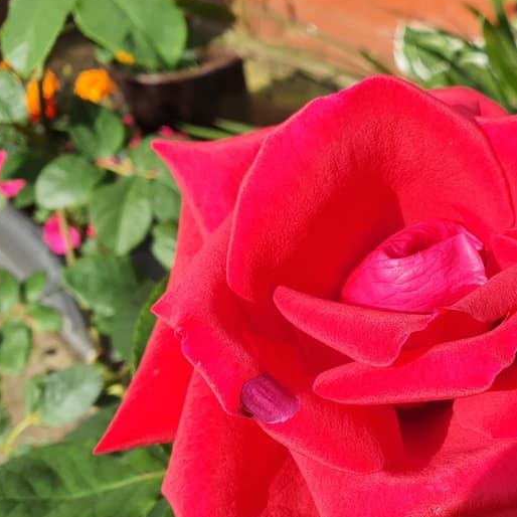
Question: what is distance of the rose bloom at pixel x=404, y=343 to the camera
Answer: 20.5 centimeters

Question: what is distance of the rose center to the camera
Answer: 22.1 centimeters

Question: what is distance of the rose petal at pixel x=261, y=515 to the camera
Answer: 21.8 centimeters

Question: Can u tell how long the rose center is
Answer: 3.0 centimeters

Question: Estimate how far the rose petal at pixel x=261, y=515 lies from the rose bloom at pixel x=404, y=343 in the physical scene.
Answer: 4.6 centimeters

